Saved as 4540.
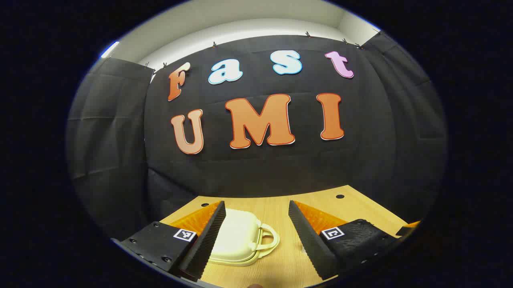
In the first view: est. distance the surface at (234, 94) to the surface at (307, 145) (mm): 579
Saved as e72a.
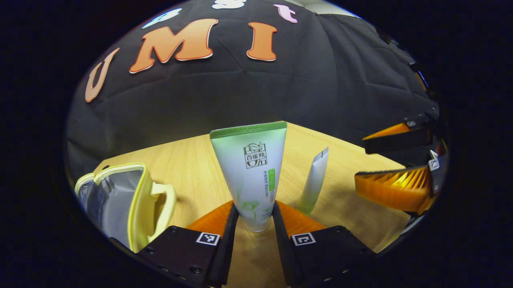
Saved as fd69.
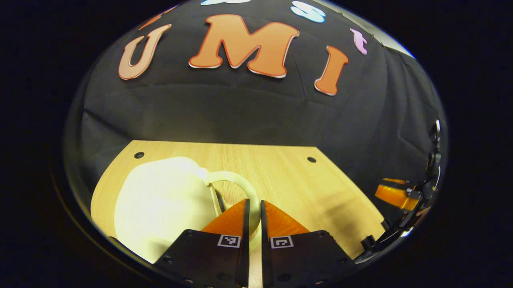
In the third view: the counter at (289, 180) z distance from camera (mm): 456
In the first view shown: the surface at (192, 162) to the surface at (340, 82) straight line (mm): 1229
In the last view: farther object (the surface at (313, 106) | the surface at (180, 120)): surface at (313, 106)
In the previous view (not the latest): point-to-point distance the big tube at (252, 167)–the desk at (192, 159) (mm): 300
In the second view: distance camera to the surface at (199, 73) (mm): 391
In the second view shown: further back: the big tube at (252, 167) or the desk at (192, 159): desk
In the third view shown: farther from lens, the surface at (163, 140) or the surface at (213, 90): surface at (163, 140)
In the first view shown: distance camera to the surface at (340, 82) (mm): 636
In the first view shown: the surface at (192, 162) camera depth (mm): 834
